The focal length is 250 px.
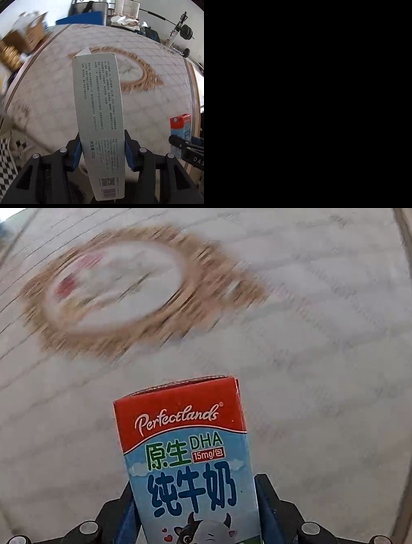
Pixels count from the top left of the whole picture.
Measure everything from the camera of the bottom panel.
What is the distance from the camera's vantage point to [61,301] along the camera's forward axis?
0.282 meters

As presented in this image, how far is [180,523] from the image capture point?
0.269 feet

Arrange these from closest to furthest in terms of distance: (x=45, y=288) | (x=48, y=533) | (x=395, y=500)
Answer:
(x=395, y=500)
(x=48, y=533)
(x=45, y=288)

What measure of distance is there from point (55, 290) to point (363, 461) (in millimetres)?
410

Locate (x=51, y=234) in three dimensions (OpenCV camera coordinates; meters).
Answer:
(-0.279, -0.278, 0.350)

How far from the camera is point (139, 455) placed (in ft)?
0.273

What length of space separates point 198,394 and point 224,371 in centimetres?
13.1

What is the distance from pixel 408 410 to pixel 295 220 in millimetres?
244

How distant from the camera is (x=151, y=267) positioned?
10.42 inches

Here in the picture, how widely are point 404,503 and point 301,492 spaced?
4.21 inches

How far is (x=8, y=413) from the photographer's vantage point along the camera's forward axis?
0.255 metres

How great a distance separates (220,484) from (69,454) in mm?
203

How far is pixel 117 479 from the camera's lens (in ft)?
0.673

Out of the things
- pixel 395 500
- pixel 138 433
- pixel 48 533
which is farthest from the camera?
pixel 48 533

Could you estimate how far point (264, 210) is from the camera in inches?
10.41

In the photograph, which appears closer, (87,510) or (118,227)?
(87,510)

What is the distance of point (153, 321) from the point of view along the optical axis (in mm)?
243

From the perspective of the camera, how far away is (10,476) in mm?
230

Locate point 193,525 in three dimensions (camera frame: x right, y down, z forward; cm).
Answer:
(-0.4, 5.6, 8.2)

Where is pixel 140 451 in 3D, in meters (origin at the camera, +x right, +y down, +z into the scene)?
(-0.023, 0.026, 0.083)

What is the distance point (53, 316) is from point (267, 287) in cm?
25.9

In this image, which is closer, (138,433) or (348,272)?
(138,433)

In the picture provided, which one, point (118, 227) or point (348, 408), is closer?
point (348, 408)
